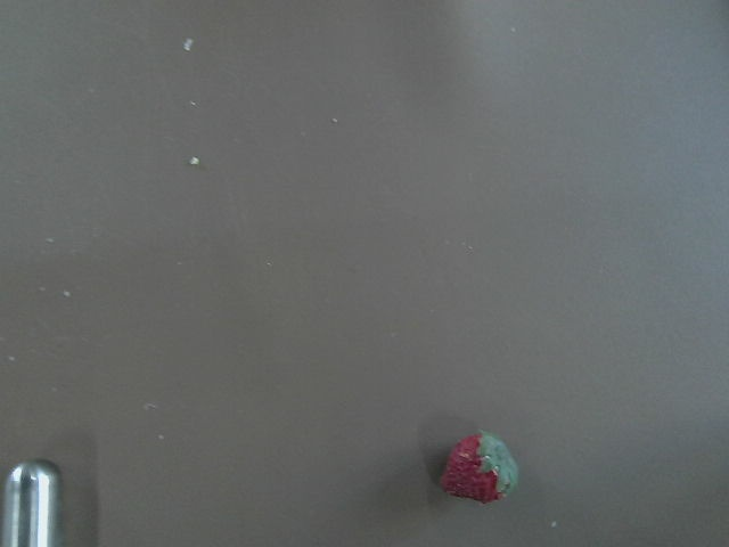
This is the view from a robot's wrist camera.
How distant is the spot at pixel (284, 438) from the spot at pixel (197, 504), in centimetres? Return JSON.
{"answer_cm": 5.4}

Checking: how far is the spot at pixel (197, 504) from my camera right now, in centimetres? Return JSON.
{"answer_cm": 27.1}

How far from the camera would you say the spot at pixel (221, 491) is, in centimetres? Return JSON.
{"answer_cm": 27.3}

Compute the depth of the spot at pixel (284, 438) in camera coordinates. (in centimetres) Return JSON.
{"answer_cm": 28.0}

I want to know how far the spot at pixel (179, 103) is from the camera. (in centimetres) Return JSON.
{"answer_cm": 30.9}

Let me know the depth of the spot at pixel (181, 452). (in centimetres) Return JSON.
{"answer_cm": 27.5}

